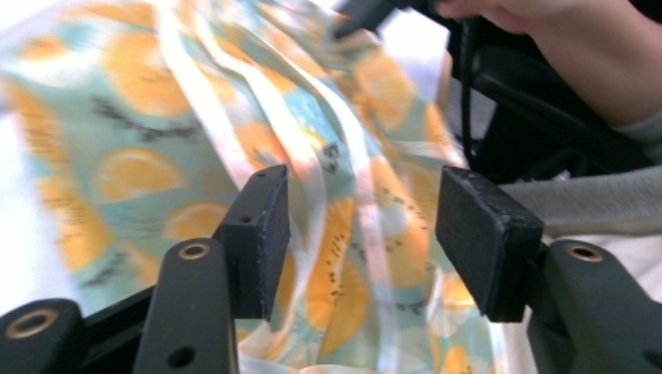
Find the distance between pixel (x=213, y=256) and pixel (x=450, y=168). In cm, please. 7.6 centimeters
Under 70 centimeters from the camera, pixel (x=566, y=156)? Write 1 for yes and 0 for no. 1
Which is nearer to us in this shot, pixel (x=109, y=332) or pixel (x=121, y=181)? Pixel (x=109, y=332)
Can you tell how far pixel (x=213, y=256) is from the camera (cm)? 7.0 centimeters
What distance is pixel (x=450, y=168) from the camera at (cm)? 10.8 centimeters
